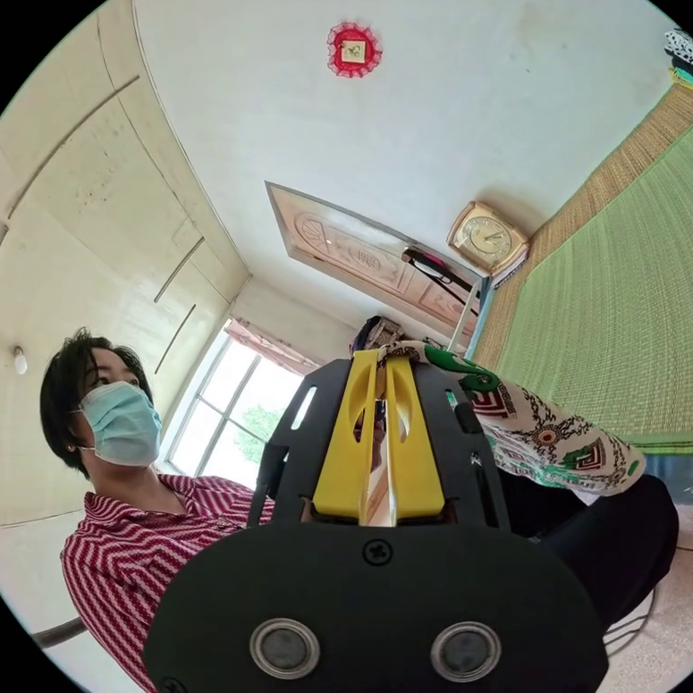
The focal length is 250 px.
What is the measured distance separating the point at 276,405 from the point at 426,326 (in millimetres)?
2662

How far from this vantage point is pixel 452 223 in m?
1.367

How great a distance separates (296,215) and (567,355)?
92.25 inches

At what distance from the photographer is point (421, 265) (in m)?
1.744

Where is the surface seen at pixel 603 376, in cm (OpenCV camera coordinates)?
(57.0, 6.1, 37.5)

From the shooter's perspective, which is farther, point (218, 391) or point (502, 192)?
point (218, 391)

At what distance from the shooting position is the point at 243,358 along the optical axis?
4.255 meters

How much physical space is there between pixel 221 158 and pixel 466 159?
206.4 centimetres

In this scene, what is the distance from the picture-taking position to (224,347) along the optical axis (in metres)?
4.290

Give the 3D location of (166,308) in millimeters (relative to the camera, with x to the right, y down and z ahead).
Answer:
(-2374, -520, 2894)

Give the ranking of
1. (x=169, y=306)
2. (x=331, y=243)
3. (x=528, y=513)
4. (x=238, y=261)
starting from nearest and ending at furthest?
(x=528, y=513) < (x=331, y=243) < (x=169, y=306) < (x=238, y=261)

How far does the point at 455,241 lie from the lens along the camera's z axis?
1402mm

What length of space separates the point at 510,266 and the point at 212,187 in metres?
2.932

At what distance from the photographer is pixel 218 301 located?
3.840m

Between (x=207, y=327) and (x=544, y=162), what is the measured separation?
4.536 meters

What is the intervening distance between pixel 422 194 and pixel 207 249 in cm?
289.0

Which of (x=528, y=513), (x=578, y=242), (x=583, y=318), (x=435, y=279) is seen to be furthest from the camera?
(x=435, y=279)

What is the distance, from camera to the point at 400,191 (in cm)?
138.2

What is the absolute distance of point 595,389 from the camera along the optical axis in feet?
1.264

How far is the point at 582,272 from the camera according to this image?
23.19 inches

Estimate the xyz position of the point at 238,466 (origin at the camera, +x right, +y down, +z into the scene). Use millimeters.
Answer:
(-1915, 2008, 3892)

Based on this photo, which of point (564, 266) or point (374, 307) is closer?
point (564, 266)

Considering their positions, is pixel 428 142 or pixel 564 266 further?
pixel 428 142
